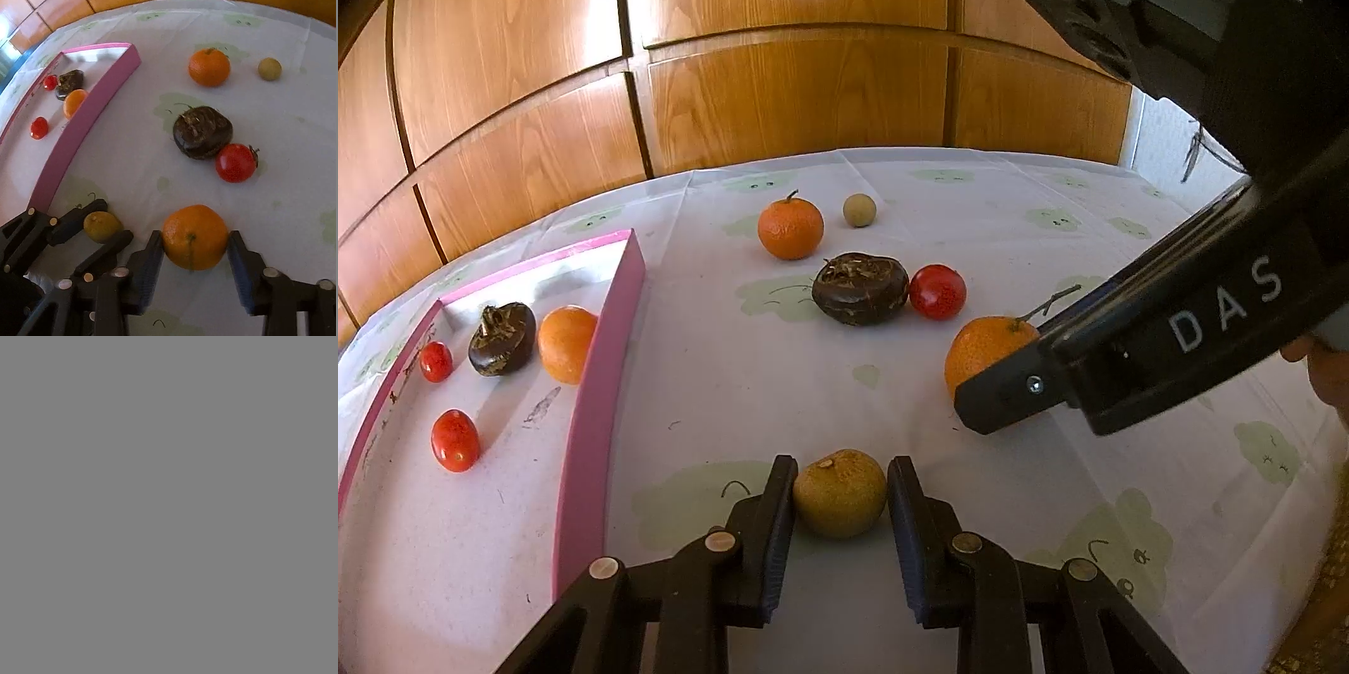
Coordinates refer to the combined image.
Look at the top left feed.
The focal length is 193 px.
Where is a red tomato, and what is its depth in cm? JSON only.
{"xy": [236, 163], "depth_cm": 12.7}
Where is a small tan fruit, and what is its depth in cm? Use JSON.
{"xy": [269, 69], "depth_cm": 15.2}
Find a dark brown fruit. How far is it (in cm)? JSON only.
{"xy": [203, 132], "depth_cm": 13.3}
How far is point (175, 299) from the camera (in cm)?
12.3
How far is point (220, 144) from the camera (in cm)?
13.5
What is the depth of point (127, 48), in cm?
16.8
